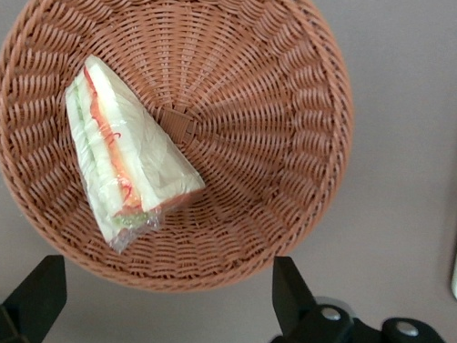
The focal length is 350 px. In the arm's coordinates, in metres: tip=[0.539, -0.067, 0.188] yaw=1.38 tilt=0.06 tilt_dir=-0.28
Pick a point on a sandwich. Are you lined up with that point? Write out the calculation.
Sandwich: pixel (127, 154)
Going straight down, the gripper lands at: (181, 191)
Error right in the picture ≈ -0.035 m
Error up in the picture ≈ 0.031 m
Picture right, in the arm's axes = (cos(yaw), sin(yaw)) = (cos(1.38), sin(1.38)) = (0.190, 0.982)
Picture up, in the arm's axes = (-sin(yaw), cos(yaw)) = (-0.982, 0.190)
Move = error right × picture right + error up × picture up = -0.035 × (0.190, 0.982) + 0.031 × (-0.982, 0.190) = (-0.037, -0.028) m
New position = tip + move = (0.539, -0.067) + (-0.037, -0.028) = (0.502, -0.095) m
Length of the move = √((-0.037)² + (-0.028)²) = 0.046 m
Lined up (within 0.02 m)? 0.046 ≥ 0.02, so no
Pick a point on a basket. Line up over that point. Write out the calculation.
Basket: pixel (269, 62)
Going straight down, the gripper lands at: (181, 191)
Error right in the picture ≈ 0.076 m
Error up in the picture ≈ 0.092 m
Picture right, in the arm's axes = (cos(yaw), sin(yaw)) = (cos(1.38), sin(1.38)) = (0.190, 0.982)
Picture up, in the arm's axes = (-sin(yaw), cos(yaw)) = (-0.982, 0.190)
Move = error right × picture right + error up × picture up = 0.076 × (0.190, 0.982) + 0.092 × (-0.982, 0.190) = (-0.076, 0.092) m
New position = tip + move = (0.539, -0.067) + (-0.076, 0.092) = (0.463, 0.025) m
Length of the move = √((-0.076)² + 0.092²) = 0.119 m
Lined up before the move (within 0.02 m)? 0.119 ≥ 0.02, so no
